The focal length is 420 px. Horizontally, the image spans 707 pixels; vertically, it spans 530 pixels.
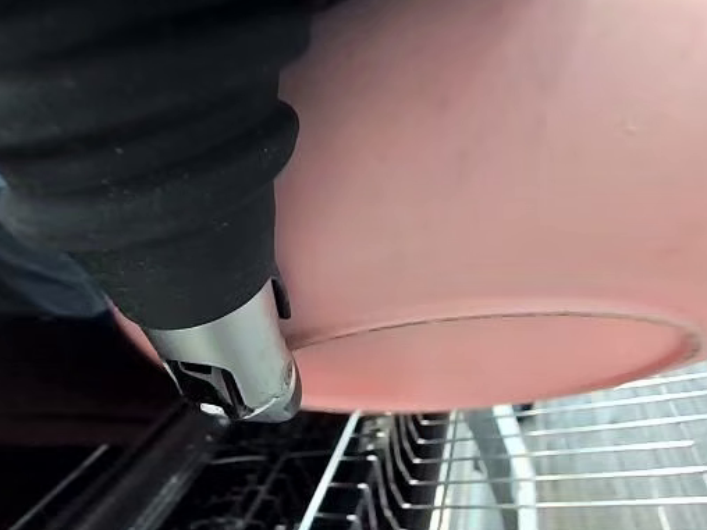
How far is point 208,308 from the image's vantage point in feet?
0.245

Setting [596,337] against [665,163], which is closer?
[665,163]

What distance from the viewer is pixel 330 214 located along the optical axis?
0.086 meters

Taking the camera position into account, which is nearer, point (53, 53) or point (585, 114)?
point (53, 53)

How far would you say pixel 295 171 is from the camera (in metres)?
0.080

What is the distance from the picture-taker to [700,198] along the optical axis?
89 millimetres

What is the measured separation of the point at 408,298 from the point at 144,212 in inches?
2.24

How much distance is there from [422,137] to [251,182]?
0.116ft

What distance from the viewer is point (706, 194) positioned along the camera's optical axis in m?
0.088

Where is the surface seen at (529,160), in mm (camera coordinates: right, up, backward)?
(33, 20, -82)

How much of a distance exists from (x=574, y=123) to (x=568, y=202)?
0.015 meters

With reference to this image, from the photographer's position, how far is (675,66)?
7.7 cm

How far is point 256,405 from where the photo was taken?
101 mm

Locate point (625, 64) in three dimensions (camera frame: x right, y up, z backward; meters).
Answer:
(0.046, 0.034, -0.076)

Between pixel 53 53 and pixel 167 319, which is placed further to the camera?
pixel 167 319

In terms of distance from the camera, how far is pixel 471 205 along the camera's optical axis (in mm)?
85

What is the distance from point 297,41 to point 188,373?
0.071 meters
